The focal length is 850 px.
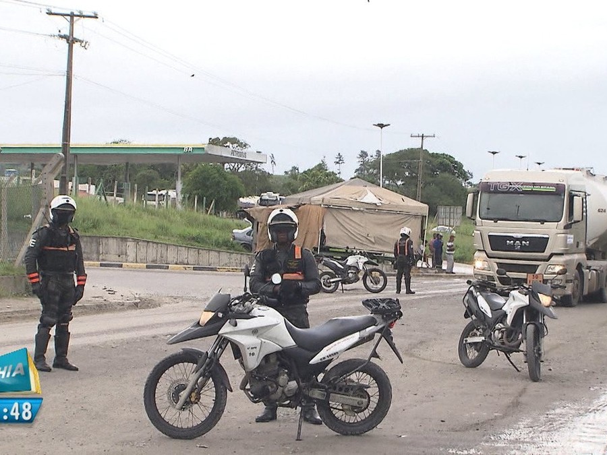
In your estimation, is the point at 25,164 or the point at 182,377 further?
the point at 25,164

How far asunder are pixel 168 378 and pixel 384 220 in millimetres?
26350

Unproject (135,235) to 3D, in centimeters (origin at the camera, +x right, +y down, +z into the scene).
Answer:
(-728, 35, 3724)

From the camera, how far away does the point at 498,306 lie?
34.6 ft

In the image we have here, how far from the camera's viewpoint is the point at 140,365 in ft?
33.0

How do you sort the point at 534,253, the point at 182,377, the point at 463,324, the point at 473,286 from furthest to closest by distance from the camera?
1. the point at 534,253
2. the point at 463,324
3. the point at 473,286
4. the point at 182,377

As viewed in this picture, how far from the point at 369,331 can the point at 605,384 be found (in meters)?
4.16

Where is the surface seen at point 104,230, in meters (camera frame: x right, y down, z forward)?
(-8.49, 0.12, 36.87)

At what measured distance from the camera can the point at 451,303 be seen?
19.6 m

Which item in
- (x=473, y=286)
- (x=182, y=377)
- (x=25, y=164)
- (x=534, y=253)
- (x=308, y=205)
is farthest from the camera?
(x=25, y=164)

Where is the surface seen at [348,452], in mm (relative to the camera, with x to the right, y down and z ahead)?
(338, 1695, 6426)

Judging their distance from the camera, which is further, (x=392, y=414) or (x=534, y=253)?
(x=534, y=253)

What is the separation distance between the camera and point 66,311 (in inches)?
378

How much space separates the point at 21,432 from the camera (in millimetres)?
6705

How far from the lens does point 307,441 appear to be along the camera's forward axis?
6744 millimetres

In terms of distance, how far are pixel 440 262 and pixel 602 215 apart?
1538cm

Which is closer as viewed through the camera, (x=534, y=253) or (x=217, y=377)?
(x=217, y=377)

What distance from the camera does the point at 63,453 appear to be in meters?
6.13

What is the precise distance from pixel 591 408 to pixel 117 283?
15696 millimetres

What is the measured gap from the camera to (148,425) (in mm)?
7096

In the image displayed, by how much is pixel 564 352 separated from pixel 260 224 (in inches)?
802

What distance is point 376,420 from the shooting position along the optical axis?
6.91m

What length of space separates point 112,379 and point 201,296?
11.0 metres
